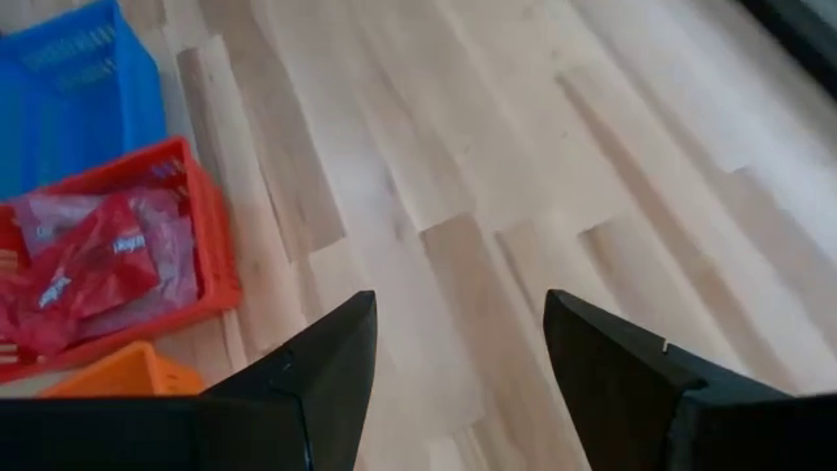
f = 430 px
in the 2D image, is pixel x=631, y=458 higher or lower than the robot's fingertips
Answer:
lower
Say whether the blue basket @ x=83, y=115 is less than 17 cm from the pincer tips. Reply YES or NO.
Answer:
NO
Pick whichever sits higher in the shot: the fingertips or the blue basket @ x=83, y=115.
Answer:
the blue basket @ x=83, y=115
